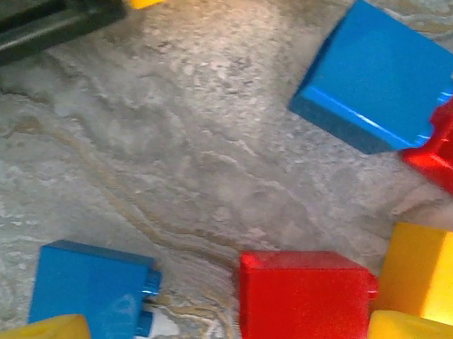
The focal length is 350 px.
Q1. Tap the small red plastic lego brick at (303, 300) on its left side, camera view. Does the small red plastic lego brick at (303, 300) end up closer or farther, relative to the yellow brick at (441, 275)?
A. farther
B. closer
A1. B. closer

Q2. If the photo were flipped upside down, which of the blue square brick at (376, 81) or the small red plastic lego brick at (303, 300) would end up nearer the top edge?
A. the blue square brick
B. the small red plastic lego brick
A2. B. the small red plastic lego brick

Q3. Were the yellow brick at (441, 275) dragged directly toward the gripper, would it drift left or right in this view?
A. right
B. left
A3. B. left

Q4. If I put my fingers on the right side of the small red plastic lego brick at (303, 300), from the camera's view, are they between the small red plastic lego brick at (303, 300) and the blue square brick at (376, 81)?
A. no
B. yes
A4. B. yes

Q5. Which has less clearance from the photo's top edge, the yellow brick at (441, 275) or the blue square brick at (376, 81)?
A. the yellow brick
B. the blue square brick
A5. B. the blue square brick

